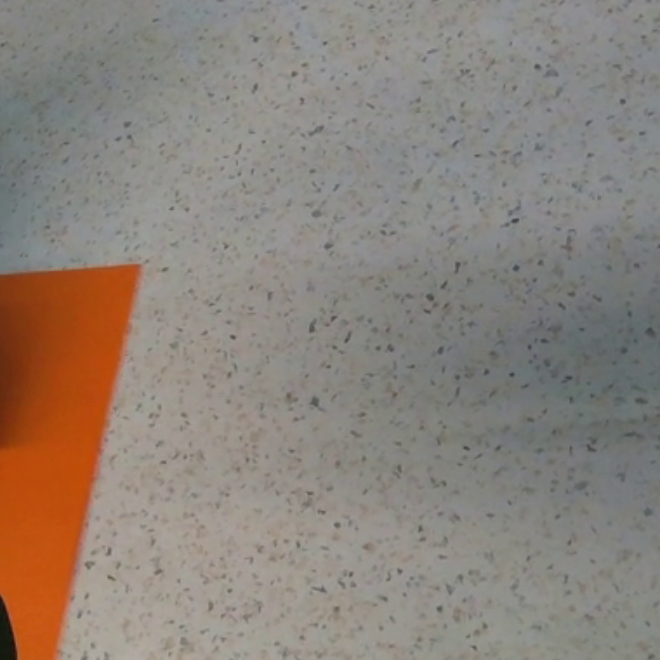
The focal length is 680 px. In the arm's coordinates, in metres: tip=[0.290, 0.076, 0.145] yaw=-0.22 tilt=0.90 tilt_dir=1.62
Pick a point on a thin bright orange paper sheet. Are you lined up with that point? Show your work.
Thin bright orange paper sheet: at (19, 349)
Where the gripper would land, going straight down: (477, 644)
Offset right in the image ~ -0.201 m
Offset up in the image ~ 0.131 m
Image right, in the arm's axes = (cos(yaw), sin(yaw)) = (cos(-0.22), sin(-0.22)) = (0.976, -0.218)
Image up, in the arm's axes = (-sin(yaw), cos(yaw)) = (0.218, 0.976)
Move = offset right * image right + offset up * image up = -0.201 * (0.976, -0.218) + 0.131 * (0.218, 0.976) = (-0.168, 0.172) m
Goal = tip + move = (0.290, 0.076) + (-0.168, 0.172) = (0.122, 0.248) m
Length of the move = sqrt((-0.168)**2 + 0.172**2) = 0.240 m
Lined up (within 0.02 m)? 0.240 >= 0.02, so no
